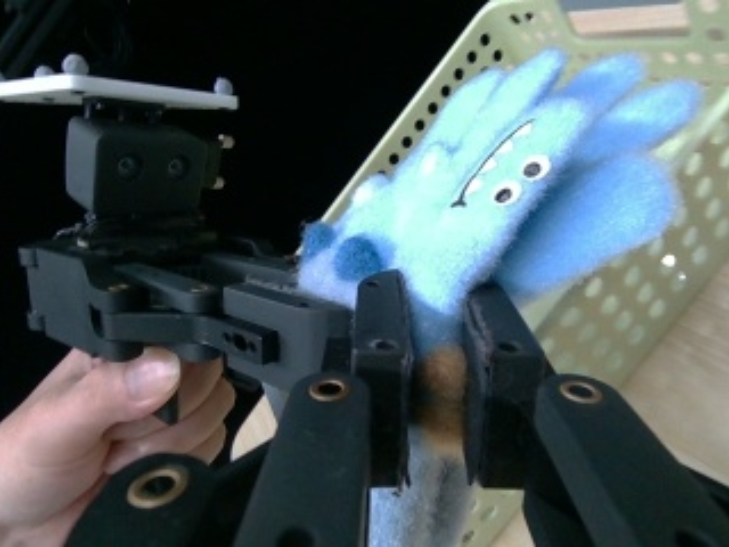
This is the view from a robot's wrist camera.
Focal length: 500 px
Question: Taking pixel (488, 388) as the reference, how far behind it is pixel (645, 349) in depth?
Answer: Depth difference is 6.2 inches.

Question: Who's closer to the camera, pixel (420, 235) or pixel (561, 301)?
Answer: That would be pixel (420, 235).

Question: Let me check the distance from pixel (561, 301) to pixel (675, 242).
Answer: About 2.4 inches.

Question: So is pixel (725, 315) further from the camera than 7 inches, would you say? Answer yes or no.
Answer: Yes

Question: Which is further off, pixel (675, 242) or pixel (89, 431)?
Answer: Pixel (675, 242) is farther.

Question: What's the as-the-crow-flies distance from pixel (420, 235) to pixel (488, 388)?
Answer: Roughly 1.4 inches.

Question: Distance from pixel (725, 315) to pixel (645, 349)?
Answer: Estimated: 1.4 inches.

